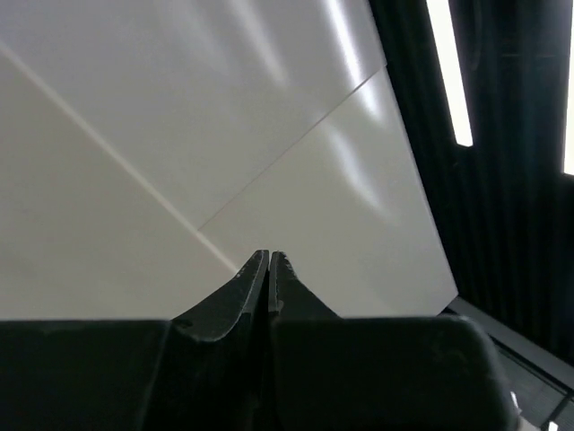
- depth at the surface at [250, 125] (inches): 29.4
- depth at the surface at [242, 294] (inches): 3.7
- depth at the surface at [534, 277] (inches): 55.2
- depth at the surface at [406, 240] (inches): 45.3
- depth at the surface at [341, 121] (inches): 33.0
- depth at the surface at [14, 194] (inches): 23.0
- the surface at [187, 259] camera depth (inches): 31.6
